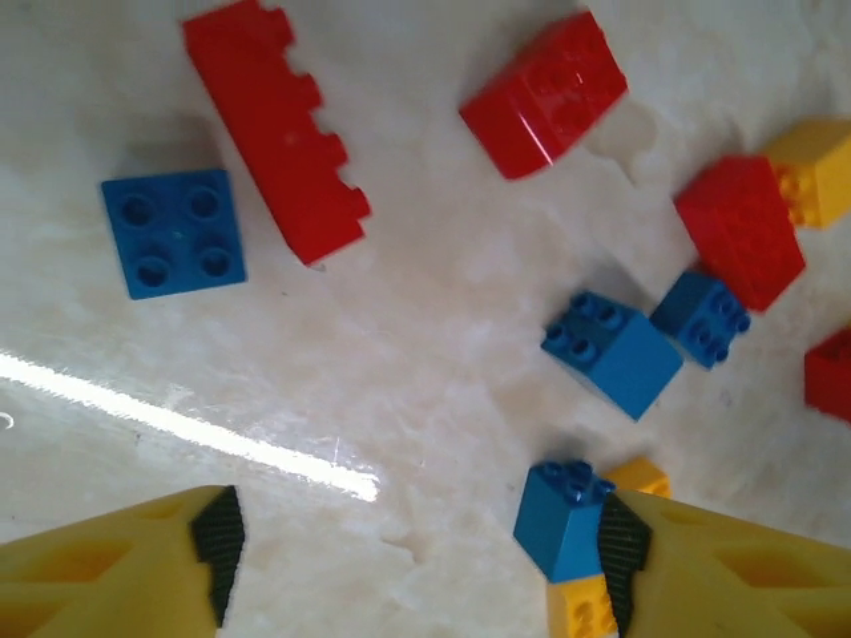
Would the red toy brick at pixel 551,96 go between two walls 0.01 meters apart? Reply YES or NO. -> NO
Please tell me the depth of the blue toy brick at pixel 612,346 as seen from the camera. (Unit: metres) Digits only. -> 0.194
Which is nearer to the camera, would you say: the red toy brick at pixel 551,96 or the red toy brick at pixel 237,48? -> red toy brick at pixel 237,48
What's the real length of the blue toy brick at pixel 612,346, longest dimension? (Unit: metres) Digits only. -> 0.048
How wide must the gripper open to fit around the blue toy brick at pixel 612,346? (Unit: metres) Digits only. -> 0.032
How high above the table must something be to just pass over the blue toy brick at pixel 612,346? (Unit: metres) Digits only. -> 0.032
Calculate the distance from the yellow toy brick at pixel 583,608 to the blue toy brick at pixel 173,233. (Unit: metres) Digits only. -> 0.254
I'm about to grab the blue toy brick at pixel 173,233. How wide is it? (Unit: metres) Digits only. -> 0.031
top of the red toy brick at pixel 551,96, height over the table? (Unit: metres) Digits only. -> 0.021
